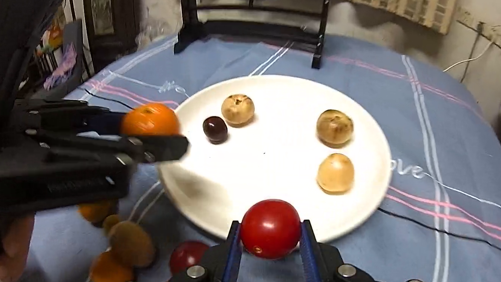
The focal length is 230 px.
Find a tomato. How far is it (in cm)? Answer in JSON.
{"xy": [270, 228], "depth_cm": 10.6}
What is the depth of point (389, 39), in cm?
87.2
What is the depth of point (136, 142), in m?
0.106
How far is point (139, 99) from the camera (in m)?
0.335
